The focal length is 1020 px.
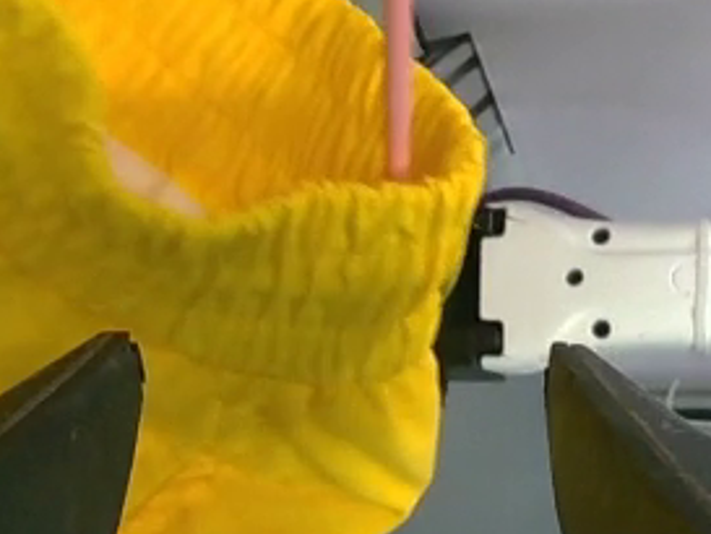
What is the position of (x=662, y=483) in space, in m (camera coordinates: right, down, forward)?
(0.028, 0.019, 0.091)

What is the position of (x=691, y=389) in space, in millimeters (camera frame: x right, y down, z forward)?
(245, 89, 739)

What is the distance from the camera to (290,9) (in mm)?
202

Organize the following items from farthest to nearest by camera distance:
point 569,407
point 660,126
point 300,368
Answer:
point 660,126, point 300,368, point 569,407

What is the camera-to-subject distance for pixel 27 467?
0.343ft

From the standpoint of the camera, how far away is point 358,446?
0.656 feet

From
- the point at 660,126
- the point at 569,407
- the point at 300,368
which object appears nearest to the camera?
the point at 569,407

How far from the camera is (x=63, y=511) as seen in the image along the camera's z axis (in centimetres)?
11.6

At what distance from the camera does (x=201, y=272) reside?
6.80 inches

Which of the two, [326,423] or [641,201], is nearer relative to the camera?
[326,423]

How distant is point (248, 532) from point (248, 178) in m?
0.074

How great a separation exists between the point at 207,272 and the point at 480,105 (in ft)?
1.857

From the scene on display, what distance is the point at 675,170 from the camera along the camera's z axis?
0.699 meters

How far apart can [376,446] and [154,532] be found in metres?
0.054

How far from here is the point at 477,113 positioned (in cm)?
71.2

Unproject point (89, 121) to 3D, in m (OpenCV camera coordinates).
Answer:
(-0.044, -0.024, 0.171)

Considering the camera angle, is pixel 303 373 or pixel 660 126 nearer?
pixel 303 373

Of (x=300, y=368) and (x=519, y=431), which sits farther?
(x=519, y=431)

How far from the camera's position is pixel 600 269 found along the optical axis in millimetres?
379

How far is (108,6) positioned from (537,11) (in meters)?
0.516

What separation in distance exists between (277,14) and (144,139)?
3.9 cm

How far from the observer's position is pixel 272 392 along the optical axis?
0.193 m

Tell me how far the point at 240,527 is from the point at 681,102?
1.761ft
